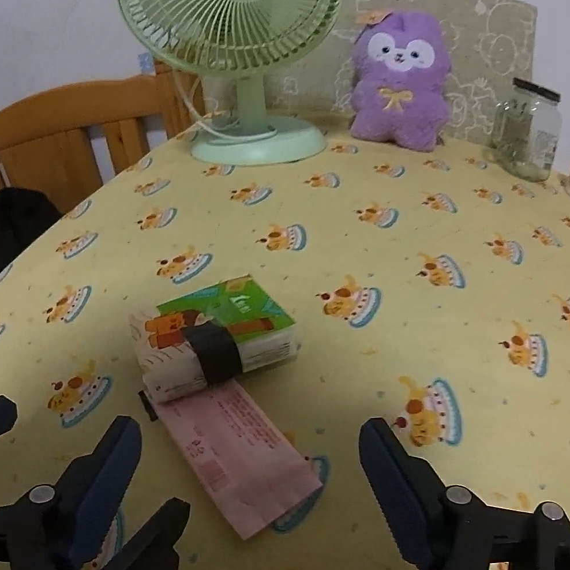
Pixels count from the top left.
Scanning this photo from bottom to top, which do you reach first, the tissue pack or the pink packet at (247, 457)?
The pink packet

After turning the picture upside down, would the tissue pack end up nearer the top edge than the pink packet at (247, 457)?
No

